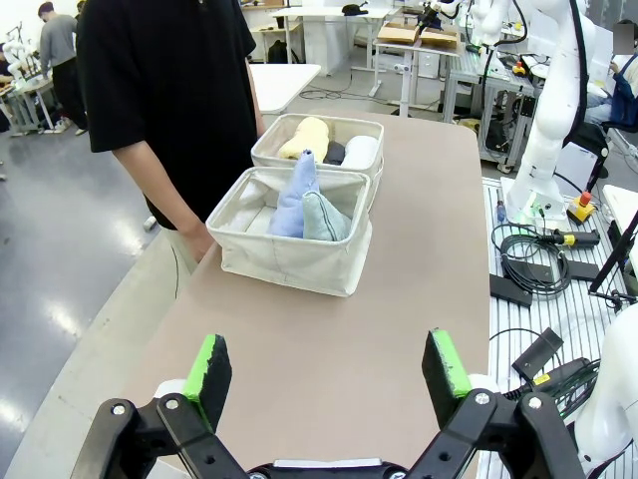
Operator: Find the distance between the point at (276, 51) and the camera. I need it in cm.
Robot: 404.7 centimetres.
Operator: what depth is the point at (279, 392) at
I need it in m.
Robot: 0.542 metres.
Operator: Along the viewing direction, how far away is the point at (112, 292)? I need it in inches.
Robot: 72.2 inches.
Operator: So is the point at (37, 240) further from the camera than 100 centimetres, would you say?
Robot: Yes.
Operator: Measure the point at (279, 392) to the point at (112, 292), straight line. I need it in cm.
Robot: 171.4 centimetres.
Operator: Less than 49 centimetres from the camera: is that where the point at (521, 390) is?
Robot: No.
